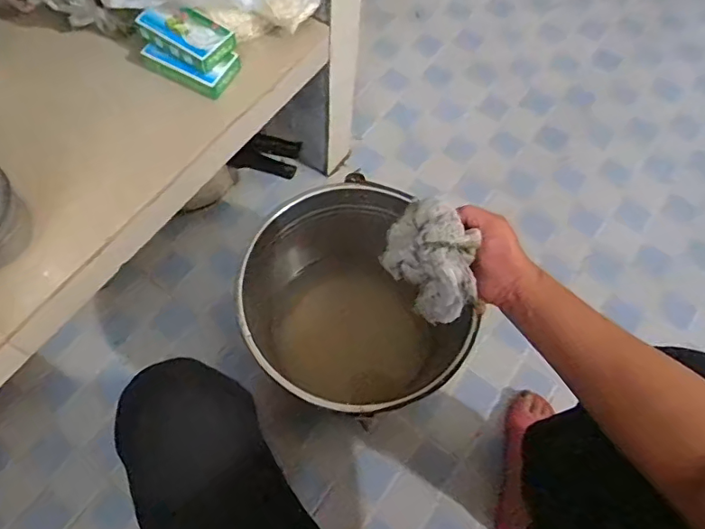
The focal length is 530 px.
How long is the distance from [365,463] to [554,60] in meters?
1.084

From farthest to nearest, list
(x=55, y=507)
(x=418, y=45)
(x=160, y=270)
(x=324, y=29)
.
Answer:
(x=418, y=45)
(x=160, y=270)
(x=55, y=507)
(x=324, y=29)

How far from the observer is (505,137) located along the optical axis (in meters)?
1.192

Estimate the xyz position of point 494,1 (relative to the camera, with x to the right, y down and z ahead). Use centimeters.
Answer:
(35.4, -66.1, 134.5)

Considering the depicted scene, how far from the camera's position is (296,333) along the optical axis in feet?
2.690

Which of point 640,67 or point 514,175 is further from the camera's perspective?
point 640,67

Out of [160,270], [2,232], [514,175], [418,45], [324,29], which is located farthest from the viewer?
[418,45]

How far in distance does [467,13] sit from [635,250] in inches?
29.74

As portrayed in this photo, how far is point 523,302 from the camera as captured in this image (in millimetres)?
513

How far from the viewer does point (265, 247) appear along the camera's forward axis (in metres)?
0.798

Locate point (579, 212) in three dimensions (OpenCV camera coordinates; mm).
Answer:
(497, -114, 1190)

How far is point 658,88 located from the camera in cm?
136.2

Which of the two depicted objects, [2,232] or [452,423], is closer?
[2,232]

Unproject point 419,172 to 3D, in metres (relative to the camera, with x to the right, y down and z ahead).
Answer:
(0.152, -0.211, 1.219)

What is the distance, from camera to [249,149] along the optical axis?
950 millimetres

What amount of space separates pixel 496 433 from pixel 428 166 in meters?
0.600

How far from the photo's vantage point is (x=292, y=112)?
3.500 feet

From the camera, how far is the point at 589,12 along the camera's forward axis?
141.8cm

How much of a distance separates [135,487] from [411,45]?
3.927 feet

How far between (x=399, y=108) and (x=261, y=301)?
625 millimetres

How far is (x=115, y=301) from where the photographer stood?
97.3 centimetres

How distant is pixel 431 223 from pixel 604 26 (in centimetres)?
111.8

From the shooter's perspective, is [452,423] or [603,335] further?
[452,423]
